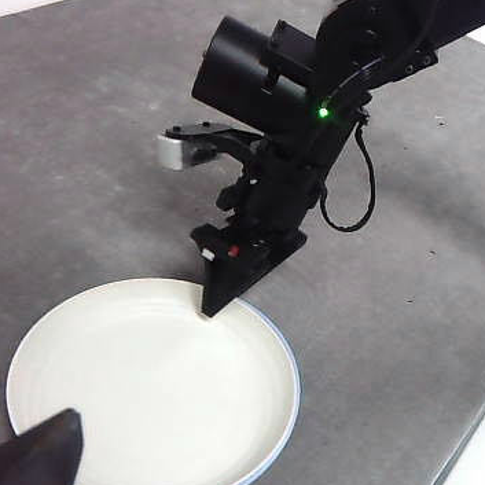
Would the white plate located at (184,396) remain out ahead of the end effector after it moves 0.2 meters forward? yes
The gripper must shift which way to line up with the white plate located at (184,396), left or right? left
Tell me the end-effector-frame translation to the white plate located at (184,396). left: 0.102 meters, down: 0.187 meters and forward: 0.312 meters
